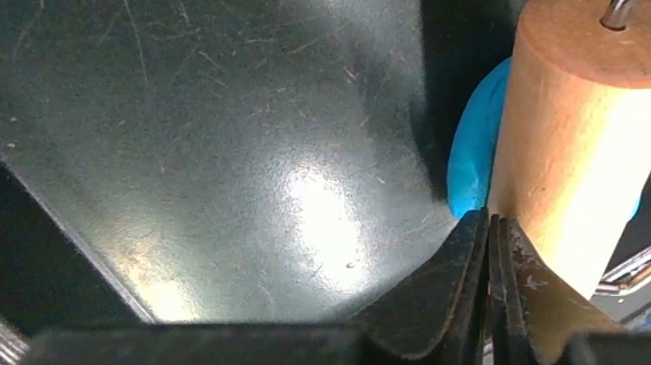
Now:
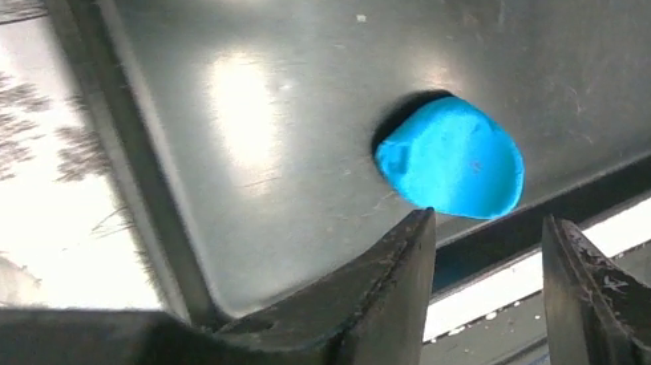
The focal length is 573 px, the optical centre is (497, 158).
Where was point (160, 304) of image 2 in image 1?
out of view
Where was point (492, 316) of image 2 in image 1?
hidden
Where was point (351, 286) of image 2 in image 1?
on the gripper
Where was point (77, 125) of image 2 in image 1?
out of view
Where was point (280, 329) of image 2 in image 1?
on the gripper
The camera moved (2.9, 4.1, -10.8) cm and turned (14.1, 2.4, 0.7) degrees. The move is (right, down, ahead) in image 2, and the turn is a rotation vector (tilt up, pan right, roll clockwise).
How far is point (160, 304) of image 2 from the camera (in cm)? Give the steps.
In image 1: out of view, so can't triangulate
Depth ≈ 24.0 cm
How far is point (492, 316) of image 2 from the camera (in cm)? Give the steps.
In image 1: hidden, so can't triangulate
Depth ≈ 36.7 cm
